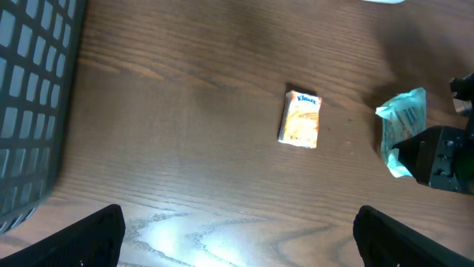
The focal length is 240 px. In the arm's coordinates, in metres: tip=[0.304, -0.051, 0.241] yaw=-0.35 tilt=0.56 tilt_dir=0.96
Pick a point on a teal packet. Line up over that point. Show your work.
Teal packet: at (402, 111)
Going straight down, the gripper lands at: (209, 172)
Gap right in the picture ≈ 0.276 m
Gap up in the picture ≈ 0.089 m
Picture right, in the arm's axes = (cos(yaw), sin(yaw)) = (cos(-0.35), sin(-0.35)) = (0.939, -0.343)
Picture up, in the arm's axes = (-sin(yaw), cos(yaw)) = (0.343, 0.939)
Move = gap right × picture right + gap up × picture up = 0.276 × (0.939, -0.343) + 0.089 × (0.343, 0.939) = (0.290, -0.011) m
Target = tip + move = (0.304, -0.051) + (0.290, -0.011) = (0.594, -0.062) m
Length of the move = √(0.290² + (-0.011)²) = 0.290 m
Lined up to begin with (within 0.02 m)? 0.290 ≥ 0.02, so no
